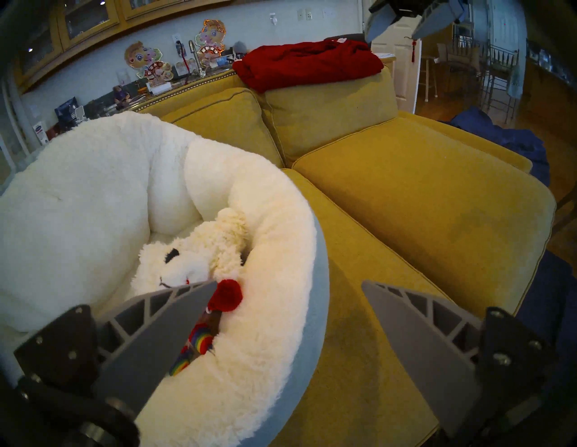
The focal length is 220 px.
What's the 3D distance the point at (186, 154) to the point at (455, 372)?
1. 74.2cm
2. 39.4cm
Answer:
2.
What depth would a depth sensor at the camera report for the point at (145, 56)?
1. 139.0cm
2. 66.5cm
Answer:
1.
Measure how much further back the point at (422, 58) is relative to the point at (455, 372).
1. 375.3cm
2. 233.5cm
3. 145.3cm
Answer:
2.
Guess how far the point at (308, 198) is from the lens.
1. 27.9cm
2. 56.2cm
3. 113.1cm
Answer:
2.
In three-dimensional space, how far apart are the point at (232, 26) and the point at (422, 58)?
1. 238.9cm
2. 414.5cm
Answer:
1.
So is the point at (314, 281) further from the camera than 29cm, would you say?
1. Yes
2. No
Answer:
2.
